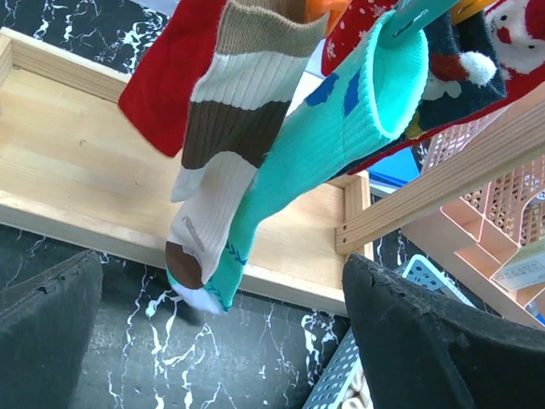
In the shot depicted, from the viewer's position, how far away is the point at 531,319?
745 mm

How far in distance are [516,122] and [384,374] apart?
0.394 metres

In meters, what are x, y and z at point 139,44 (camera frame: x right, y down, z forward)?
(-0.219, -0.263, 0.643)

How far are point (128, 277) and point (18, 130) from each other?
23.2 cm

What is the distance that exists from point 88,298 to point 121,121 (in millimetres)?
474

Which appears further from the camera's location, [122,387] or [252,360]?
[252,360]

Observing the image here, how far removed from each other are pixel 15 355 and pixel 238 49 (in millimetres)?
169

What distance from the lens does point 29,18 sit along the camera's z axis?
56.2cm

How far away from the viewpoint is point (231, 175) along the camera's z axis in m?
0.286

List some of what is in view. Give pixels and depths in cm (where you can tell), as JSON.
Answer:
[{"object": "brown-striped beige sock", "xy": [231, 127], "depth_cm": 24.9}, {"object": "teal sock", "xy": [315, 144]}]

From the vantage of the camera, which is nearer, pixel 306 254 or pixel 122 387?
pixel 122 387

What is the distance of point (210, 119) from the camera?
241 mm

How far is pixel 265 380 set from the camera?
0.495 meters

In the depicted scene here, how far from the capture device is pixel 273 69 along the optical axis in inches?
8.58

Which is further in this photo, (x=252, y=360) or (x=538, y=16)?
(x=252, y=360)

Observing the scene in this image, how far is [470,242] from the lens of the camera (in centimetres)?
69.0

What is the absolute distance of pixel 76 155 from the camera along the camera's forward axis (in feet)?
1.632

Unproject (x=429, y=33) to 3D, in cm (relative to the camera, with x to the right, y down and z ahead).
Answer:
(8.5, -9.3, 23.1)
